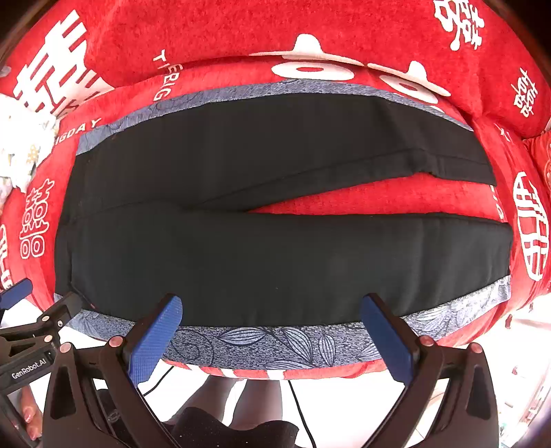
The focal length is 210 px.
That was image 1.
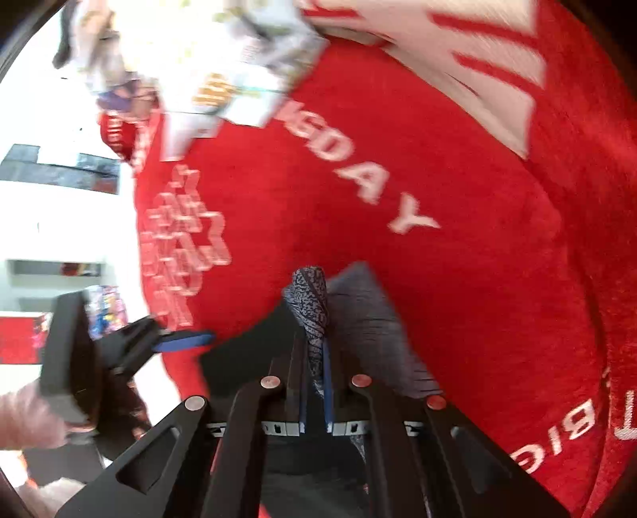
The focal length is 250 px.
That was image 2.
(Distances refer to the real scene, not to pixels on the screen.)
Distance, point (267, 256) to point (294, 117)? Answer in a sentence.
As the crow flies, point (267, 256) to point (294, 117) is 11.1 cm.

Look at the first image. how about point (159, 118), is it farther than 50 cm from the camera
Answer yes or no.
no

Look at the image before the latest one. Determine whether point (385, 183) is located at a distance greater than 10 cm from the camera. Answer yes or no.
yes

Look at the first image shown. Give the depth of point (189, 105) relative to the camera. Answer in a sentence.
The camera depth at point (189, 105) is 24.0 cm.

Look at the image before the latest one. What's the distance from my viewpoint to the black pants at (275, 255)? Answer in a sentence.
The camera's distance to the black pants at (275, 255) comes out to 19.4 cm.

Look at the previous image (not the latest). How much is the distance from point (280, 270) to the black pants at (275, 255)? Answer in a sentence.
The straight-line distance between point (280, 270) and the black pants at (275, 255) is 1.5 cm.

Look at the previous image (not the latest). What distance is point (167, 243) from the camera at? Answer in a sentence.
Point (167, 243) has a depth from the camera of 20.3 cm.

